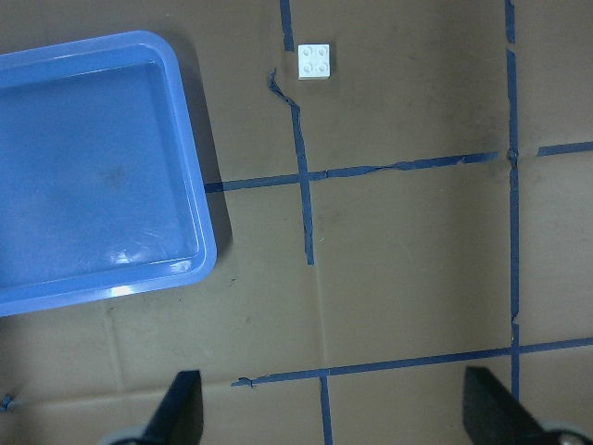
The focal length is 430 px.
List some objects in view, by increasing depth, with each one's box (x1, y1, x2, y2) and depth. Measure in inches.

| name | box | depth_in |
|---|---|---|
| white toy brick | [298, 44, 330, 80] | 17.2 |
| blue plastic tray | [0, 32, 216, 315] | 18.9 |

